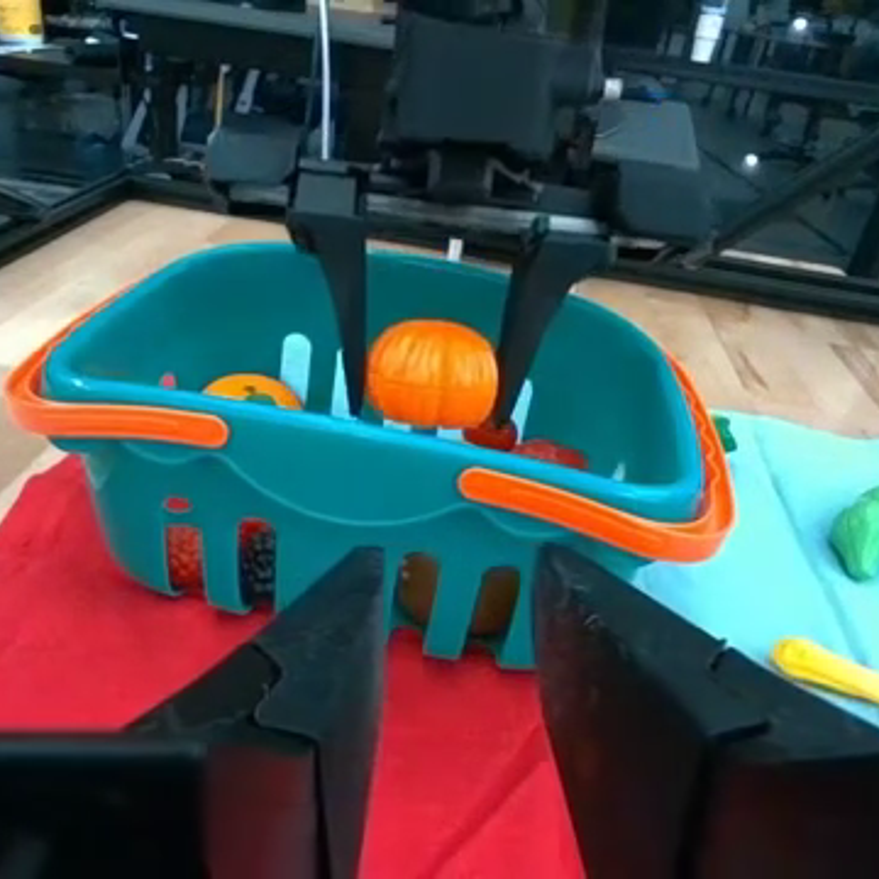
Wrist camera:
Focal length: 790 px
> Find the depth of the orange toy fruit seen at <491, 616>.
It's roughly 27 cm from the lens.
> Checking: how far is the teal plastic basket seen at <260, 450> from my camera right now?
About 23 cm from the camera.
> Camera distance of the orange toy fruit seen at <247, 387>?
Approximately 35 cm.
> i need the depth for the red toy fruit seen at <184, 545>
The camera is 27 cm from the red toy fruit seen at <184, 545>.
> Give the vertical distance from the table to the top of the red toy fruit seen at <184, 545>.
Its top is 4 cm up.
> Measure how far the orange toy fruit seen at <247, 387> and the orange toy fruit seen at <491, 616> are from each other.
About 15 cm apart.
